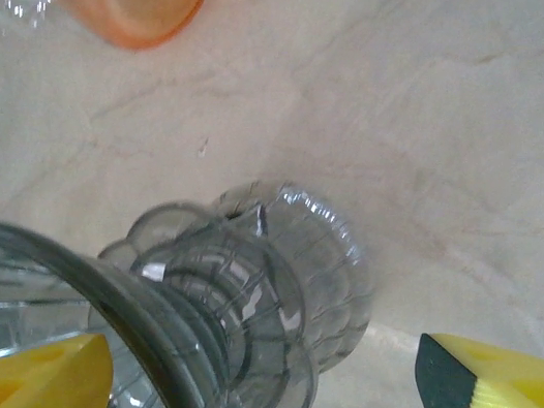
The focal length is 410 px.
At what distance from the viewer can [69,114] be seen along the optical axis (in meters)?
0.290

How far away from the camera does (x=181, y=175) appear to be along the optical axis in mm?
261

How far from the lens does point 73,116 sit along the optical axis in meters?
0.288

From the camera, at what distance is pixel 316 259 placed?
0.754ft

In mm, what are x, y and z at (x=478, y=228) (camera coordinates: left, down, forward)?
(-101, 12, 202)

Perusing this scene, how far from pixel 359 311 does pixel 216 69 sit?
0.164 meters

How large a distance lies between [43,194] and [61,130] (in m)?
0.053

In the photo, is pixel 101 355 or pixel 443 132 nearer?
pixel 101 355

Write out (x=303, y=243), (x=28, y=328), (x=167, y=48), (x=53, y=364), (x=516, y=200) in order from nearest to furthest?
1. (x=53, y=364)
2. (x=28, y=328)
3. (x=516, y=200)
4. (x=303, y=243)
5. (x=167, y=48)

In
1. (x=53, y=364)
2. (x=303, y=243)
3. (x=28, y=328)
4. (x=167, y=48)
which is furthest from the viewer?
(x=167, y=48)

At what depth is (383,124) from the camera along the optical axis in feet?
0.698

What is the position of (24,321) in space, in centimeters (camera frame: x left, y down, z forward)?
(7.0, 3.4, 11.2)

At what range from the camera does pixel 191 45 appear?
24.8 centimetres

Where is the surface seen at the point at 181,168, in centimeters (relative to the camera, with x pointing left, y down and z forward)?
(5.8, -2.3, 26.0)

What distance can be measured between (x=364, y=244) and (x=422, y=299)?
0.041m

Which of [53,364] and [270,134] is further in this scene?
[270,134]

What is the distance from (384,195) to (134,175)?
0.164 meters

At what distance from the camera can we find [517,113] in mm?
191

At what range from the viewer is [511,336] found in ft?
0.662

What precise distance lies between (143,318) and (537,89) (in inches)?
7.85

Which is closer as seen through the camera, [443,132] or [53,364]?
[53,364]

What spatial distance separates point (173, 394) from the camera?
0.206 feet

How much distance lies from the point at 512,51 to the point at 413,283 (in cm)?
12.1
